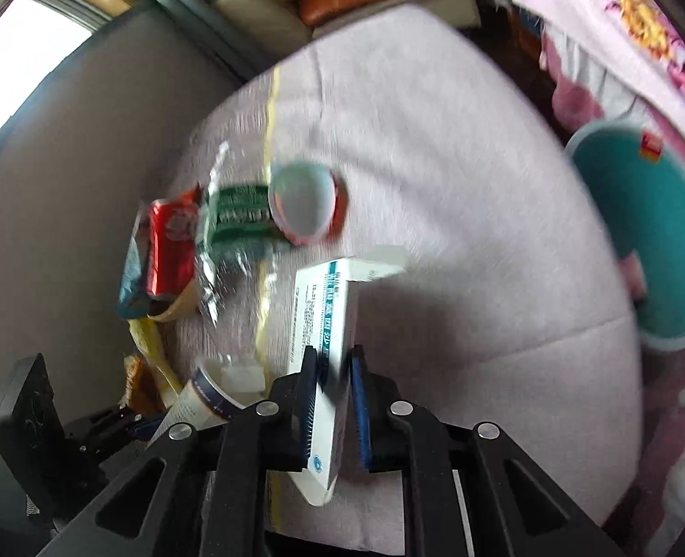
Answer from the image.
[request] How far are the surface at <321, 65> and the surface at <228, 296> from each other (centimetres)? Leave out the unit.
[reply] 32
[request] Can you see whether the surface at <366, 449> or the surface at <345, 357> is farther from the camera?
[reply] surface at <345, 357>
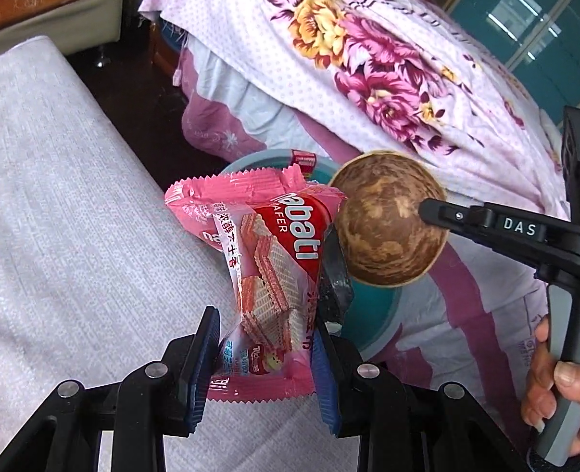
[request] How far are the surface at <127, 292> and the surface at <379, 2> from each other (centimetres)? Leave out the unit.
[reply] 53
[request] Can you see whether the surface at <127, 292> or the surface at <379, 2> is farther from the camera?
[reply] surface at <379, 2>
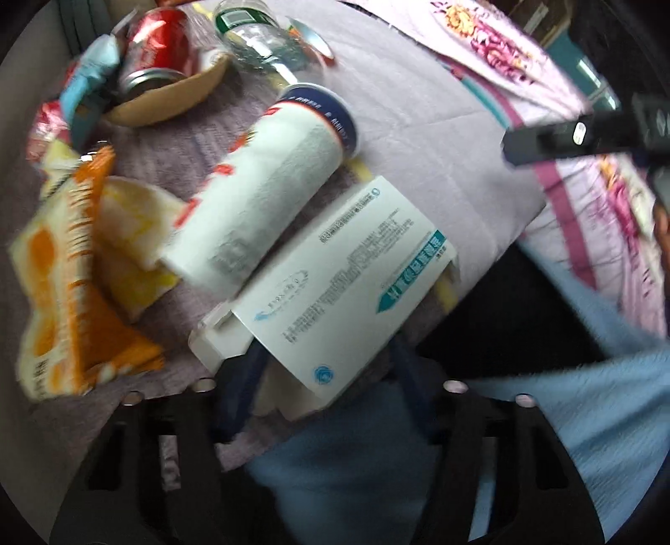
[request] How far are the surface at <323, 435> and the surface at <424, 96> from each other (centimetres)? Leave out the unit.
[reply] 30
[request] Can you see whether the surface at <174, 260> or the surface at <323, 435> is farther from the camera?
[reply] surface at <323, 435>
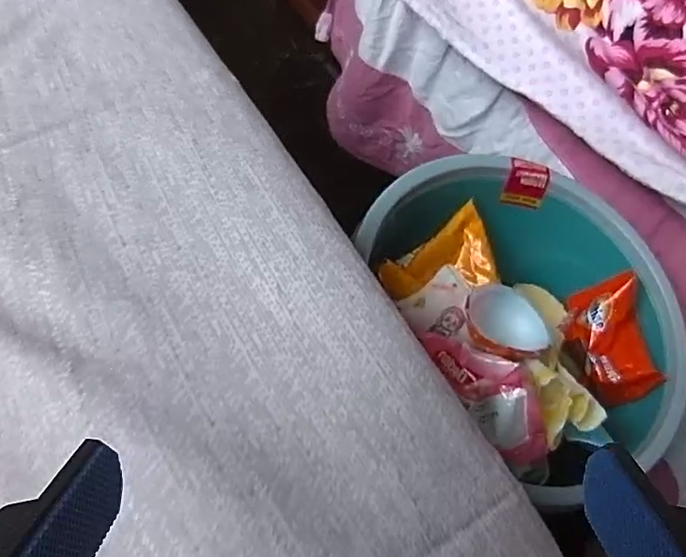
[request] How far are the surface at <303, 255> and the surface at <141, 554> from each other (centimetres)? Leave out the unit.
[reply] 14
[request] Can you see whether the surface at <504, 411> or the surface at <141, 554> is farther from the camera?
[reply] surface at <504, 411>
